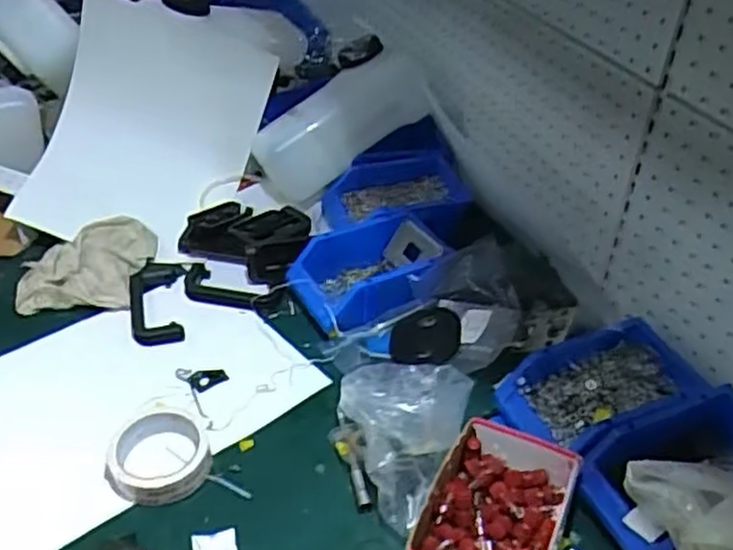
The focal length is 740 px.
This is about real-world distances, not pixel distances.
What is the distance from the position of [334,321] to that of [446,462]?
0.253 metres

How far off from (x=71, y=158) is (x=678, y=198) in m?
0.913

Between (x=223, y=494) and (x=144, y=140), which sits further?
(x=144, y=140)

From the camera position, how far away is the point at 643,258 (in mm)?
843

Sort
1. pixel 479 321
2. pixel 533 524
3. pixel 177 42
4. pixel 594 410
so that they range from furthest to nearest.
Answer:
pixel 177 42
pixel 479 321
pixel 594 410
pixel 533 524

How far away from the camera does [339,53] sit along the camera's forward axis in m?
1.161

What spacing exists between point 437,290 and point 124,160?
62.2 cm

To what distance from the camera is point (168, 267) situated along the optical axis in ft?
3.193

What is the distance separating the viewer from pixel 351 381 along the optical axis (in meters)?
0.713

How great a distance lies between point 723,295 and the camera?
752 mm

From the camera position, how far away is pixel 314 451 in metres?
0.761

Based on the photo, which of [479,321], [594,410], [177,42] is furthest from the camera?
[177,42]

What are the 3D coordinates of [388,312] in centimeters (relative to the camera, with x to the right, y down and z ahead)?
(2.6, 4.6, 90.8)

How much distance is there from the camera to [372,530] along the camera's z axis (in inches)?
27.36

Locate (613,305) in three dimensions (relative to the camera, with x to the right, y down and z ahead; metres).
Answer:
(0.295, 0.036, 0.888)

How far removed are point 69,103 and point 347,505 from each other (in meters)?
0.743

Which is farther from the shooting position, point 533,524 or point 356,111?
point 356,111

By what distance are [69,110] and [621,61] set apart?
0.789 m

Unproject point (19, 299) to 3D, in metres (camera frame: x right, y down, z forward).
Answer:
(-0.421, 0.030, 0.903)

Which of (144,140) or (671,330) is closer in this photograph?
(671,330)

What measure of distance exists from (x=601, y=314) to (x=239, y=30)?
59.5 cm

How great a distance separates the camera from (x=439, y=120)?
1.136m

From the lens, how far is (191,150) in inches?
47.98
